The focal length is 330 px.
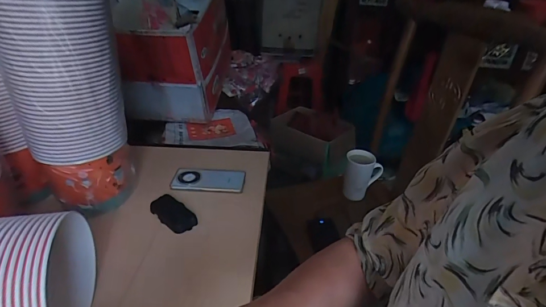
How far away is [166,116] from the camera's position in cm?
130.0

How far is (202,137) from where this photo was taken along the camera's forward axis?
1.300m

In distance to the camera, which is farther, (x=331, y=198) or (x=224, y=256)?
(x=331, y=198)

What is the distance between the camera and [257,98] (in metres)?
1.598

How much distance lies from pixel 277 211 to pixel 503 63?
145.4 cm

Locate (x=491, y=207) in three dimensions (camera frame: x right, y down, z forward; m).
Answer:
(0.163, 0.040, 0.245)

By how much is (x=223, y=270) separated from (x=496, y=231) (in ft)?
1.448

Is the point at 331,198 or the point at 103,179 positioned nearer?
the point at 103,179

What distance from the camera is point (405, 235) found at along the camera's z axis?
0.330 meters

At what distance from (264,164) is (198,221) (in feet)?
0.801

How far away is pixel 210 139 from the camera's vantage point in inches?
51.69

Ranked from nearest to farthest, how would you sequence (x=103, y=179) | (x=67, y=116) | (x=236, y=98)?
(x=67, y=116), (x=103, y=179), (x=236, y=98)

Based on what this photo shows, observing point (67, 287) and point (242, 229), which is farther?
point (242, 229)

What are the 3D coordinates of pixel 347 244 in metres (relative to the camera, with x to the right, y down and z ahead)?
(0.089, 0.110, 0.395)

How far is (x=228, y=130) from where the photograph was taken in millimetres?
1338

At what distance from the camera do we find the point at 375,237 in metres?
0.371

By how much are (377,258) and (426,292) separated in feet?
0.301

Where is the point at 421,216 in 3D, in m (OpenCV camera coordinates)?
(0.146, 0.062, 0.323)

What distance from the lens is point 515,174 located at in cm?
24.1

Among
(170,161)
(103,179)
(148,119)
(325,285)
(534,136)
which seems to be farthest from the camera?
(148,119)

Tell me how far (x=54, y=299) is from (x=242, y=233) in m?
0.315

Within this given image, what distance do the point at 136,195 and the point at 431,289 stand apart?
602mm

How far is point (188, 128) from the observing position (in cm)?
129.8
